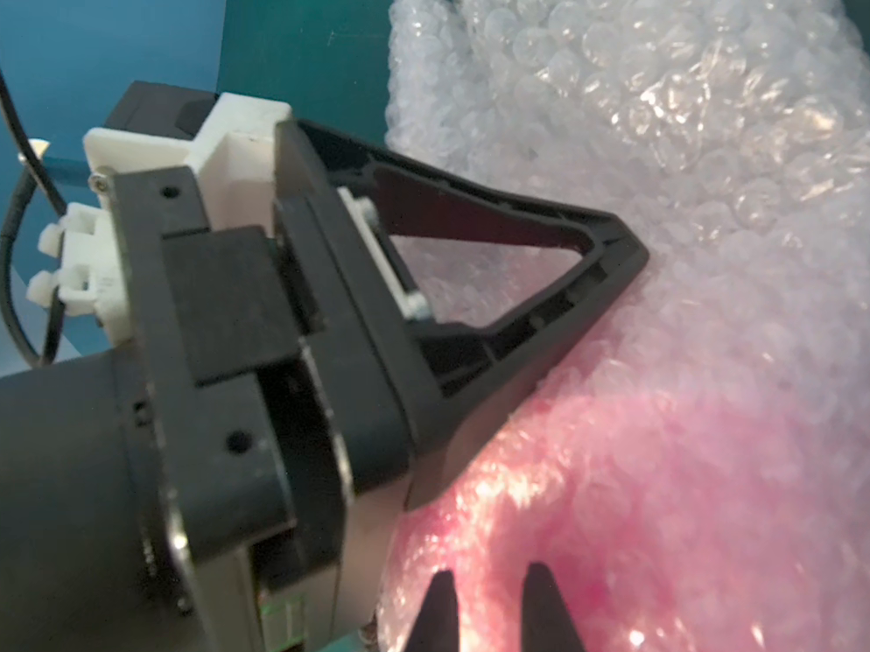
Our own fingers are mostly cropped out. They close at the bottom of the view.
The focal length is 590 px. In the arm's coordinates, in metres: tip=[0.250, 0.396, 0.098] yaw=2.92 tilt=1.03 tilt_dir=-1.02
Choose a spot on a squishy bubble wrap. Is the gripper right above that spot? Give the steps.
Squishy bubble wrap: at (648, 499)
Where the gripper would land: (508, 616)
Gap right in the picture ≈ 0.014 m
Gap up in the picture ≈ 0.017 m
Picture right, in the arm's axes = (cos(yaw), sin(yaw)) = (cos(2.92), sin(2.92)) = (-0.976, 0.220)
Picture up, in the arm's axes = (-sin(yaw), cos(yaw)) = (-0.220, -0.976)
Move = gap right · picture right + gap up · picture up = 0.014 · (-0.976, 0.220) + 0.017 · (-0.220, -0.976) = (-0.017, -0.014) m
Goal = tip + move = (0.250, 0.396) + (-0.017, -0.014) = (0.233, 0.382) m
Distance to move = √((-0.017)² + (-0.014)²) = 0.022 m
Lined up (within 0.02 m)? 0.022 ≥ 0.02, so no
